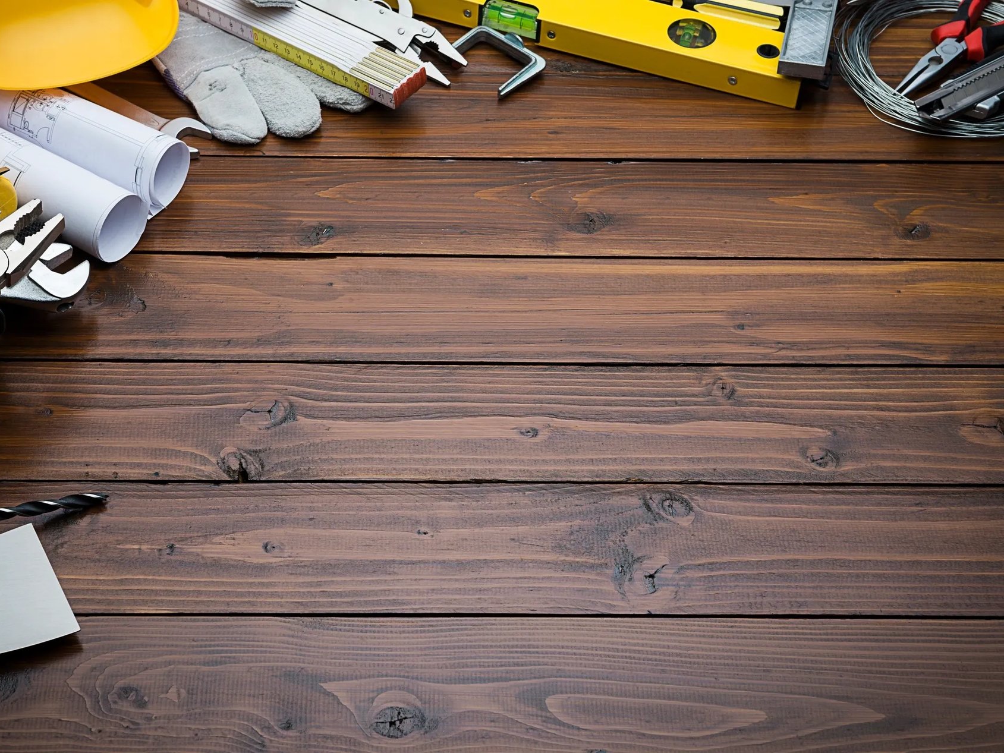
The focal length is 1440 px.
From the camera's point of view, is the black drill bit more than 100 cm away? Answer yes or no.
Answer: No.
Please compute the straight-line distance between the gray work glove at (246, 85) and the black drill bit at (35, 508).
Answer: Roughly 36.1 cm.
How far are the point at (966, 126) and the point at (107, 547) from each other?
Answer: Roughly 63.7 cm.
